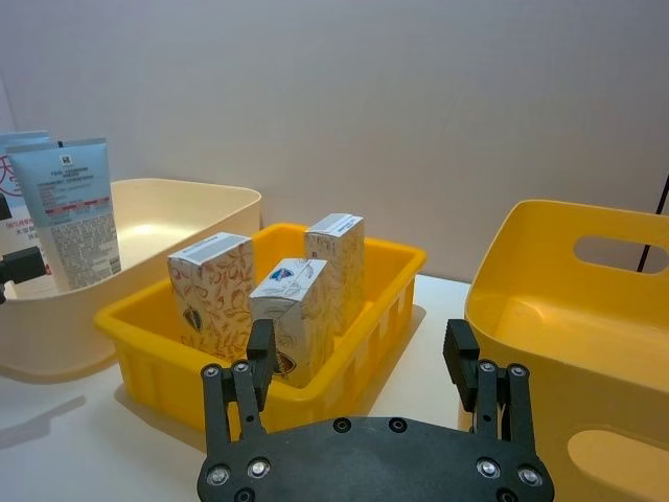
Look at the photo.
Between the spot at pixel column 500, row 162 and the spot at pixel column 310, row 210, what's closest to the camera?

spot at pixel column 500, row 162

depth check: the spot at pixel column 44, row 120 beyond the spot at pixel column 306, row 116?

yes

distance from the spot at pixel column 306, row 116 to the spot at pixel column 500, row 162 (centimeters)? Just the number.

23.7

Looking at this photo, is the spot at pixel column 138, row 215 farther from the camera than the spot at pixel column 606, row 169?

yes

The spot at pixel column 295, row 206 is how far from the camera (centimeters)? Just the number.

56.7

